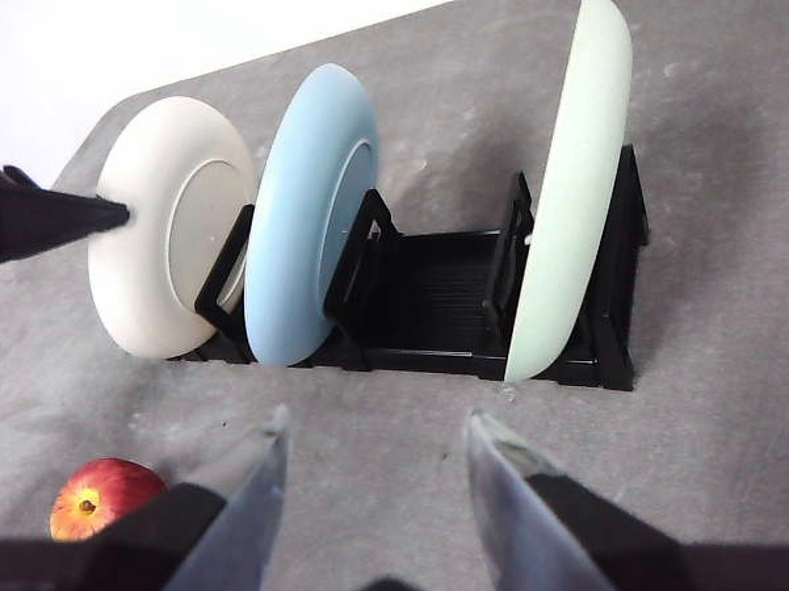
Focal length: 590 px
Input: Seen from the camera, would moving leftward make the gripper's sideways miss of the apple worse?
Output: no
Input: Swinging the camera left or right: which one points it more away from the apple?
Output: right
